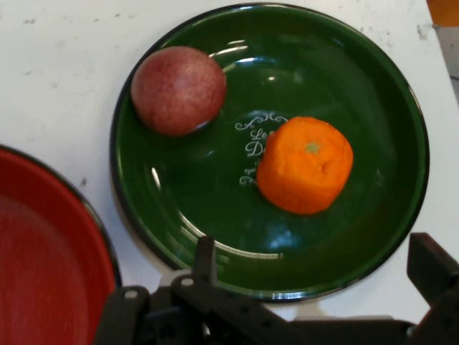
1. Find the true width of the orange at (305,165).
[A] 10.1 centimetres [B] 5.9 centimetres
[B]
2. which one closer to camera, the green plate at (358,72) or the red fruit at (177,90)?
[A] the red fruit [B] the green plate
[A]
